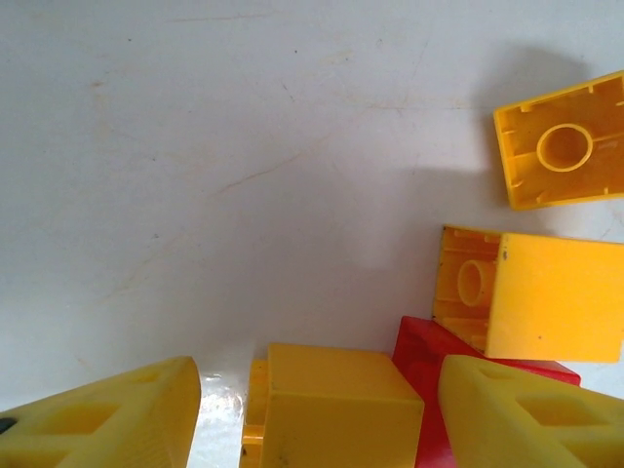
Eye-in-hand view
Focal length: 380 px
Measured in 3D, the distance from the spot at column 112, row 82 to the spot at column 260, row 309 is eight centimetres.
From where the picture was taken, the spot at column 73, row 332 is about eleven centimetres away.
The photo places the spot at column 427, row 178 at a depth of twelve centimetres.
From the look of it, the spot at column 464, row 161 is twelve centimetres from the camera.
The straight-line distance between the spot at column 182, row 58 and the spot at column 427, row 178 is eight centimetres.
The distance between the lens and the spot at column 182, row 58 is eleven centimetres.
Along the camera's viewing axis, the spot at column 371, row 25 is twelve centimetres out.
